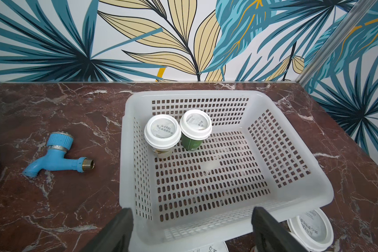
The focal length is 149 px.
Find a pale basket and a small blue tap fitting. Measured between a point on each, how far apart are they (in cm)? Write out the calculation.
Pale basket: pixel (126, 135), depth ≈ 24.5 cm
Small blue tap fitting: pixel (55, 155), depth ≈ 28.2 cm
Offset in the image plane ≈ 15.6 cm
Depth offset = 28.2 − 24.5 = 3.7 cm
Total distance = √(offset in the image plane² + depth offset²) = √(15.6² + 3.7²) = 16.0 cm
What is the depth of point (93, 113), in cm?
38.2
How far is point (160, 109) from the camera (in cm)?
33.8
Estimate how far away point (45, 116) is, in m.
0.35
